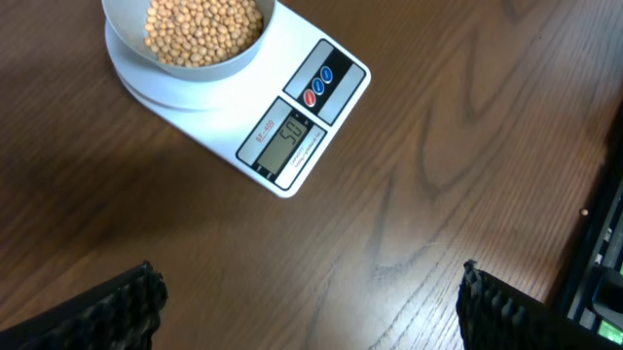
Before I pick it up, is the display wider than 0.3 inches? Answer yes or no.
Yes
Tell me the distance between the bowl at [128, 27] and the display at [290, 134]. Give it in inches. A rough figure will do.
About 6 inches
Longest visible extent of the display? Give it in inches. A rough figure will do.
About 2 inches
